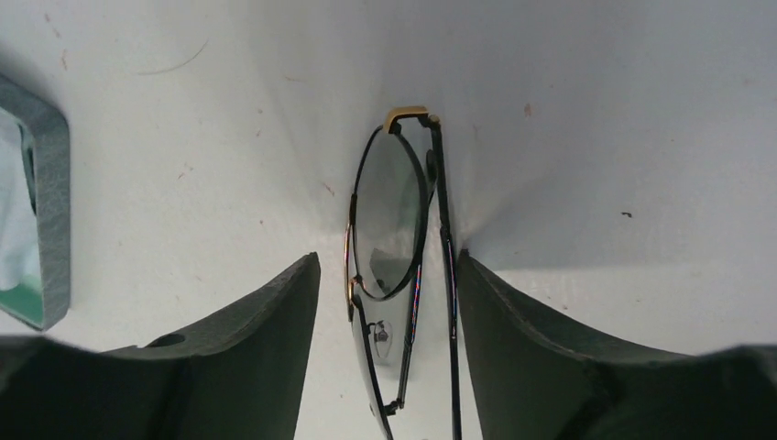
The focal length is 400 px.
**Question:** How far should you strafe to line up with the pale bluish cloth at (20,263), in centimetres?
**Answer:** I'd say 20.4 centimetres left.

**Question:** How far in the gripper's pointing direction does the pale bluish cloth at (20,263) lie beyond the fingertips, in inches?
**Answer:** 1.5 inches forward.

